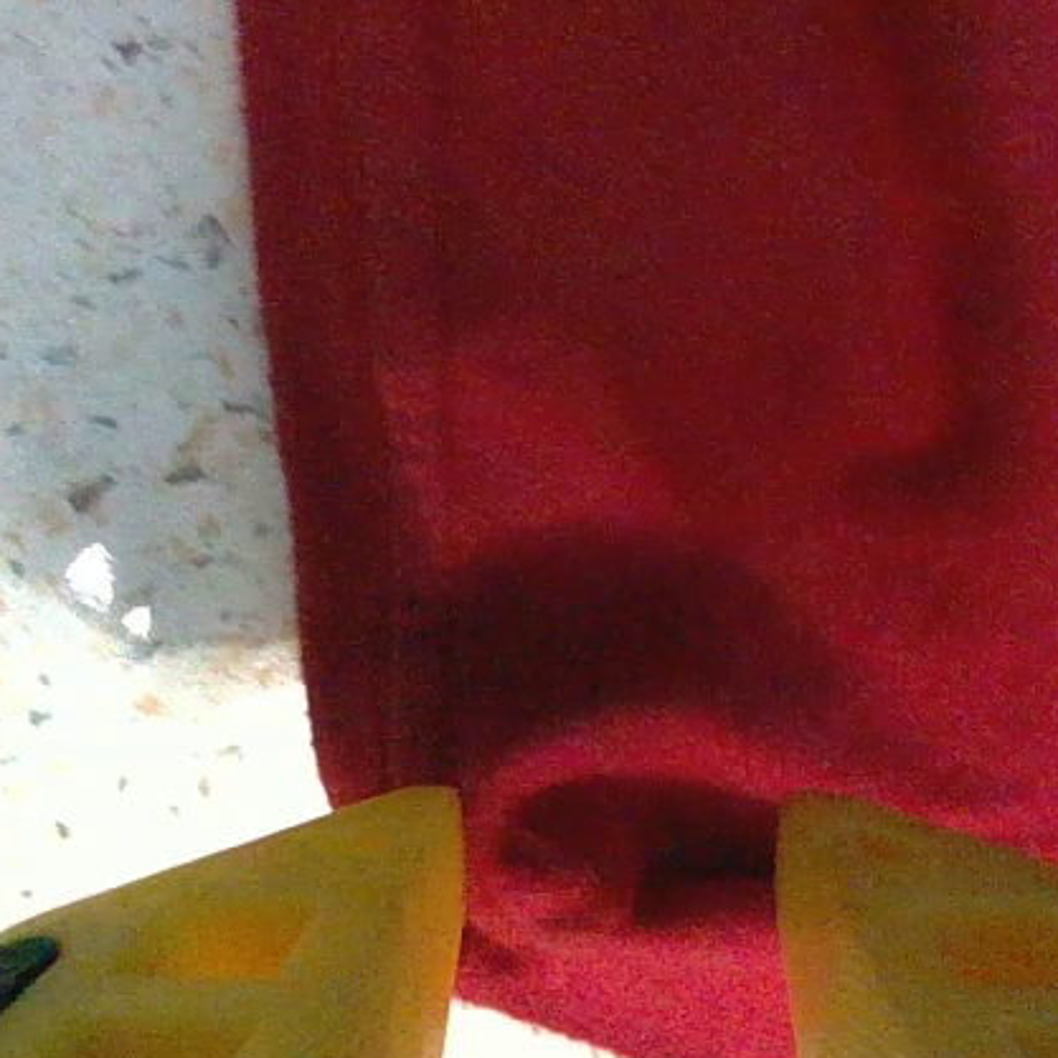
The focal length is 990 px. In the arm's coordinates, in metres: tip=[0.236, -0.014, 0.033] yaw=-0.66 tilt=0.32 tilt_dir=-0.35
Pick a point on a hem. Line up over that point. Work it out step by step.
Hem: at (630, 838)
Going straight down, the gripper lands at: (583, 767)
Offset right in the image ≈ 0.006 m
Offset up in the image ≈ -0.011 m
Image right, in the arm's axes = (cos(yaw), sin(yaw)) = (cos(-0.66), sin(-0.66)) = (0.790, -0.613)
Image up, in the arm's axes = (-sin(yaw), cos(yaw)) = (0.613, 0.790)
Move = offset right × image right + offset up × image up = 0.006 × (0.790, -0.613) + (-0.011) × (0.613, 0.790) = (-0.002, -0.012) m
Goal = tip + move = (0.236, -0.014) + (-0.002, -0.012) = (0.234, -0.026) m
Length of the move = √((-0.002)² + (-0.012)²) = 0.012 m
Lined up to begin with (within 0.02 m)? 0.012 < 0.02, so yes
